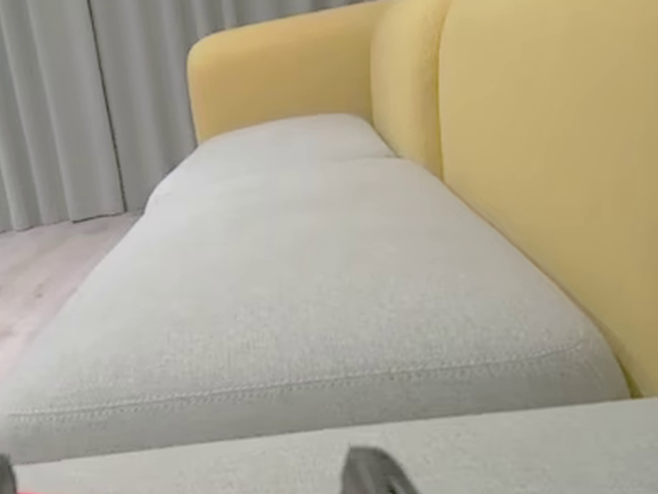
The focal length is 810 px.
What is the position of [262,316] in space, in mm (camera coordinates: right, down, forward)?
(-61, 63, 749)

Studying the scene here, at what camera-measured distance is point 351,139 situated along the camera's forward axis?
7.072 feet

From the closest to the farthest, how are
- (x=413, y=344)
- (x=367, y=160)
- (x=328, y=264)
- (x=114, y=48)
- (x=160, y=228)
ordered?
(x=413, y=344), (x=328, y=264), (x=160, y=228), (x=367, y=160), (x=114, y=48)

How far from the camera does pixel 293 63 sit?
2951mm

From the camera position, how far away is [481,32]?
4.301 feet

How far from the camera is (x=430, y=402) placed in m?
0.658

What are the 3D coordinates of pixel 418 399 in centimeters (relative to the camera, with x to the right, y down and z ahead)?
(7.1, 12.0, 65.8)

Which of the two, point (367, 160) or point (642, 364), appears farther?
point (367, 160)

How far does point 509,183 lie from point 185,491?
2.705ft

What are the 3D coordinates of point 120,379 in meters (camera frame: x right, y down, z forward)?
(-0.179, 0.112, 0.685)

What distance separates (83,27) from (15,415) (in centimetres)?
337.4

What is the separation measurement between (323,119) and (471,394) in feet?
7.065

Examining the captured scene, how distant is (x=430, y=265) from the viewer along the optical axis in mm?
858

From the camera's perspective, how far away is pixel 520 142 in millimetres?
1077

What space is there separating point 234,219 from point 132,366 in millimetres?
515

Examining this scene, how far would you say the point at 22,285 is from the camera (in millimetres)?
2653

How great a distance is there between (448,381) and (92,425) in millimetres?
294

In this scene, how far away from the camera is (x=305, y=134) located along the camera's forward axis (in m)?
2.344

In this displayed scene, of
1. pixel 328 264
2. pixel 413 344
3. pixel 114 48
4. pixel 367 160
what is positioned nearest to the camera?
pixel 413 344

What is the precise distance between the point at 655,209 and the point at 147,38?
339.0 cm

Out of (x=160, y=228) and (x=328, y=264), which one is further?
(x=160, y=228)

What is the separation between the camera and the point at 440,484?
1.297ft
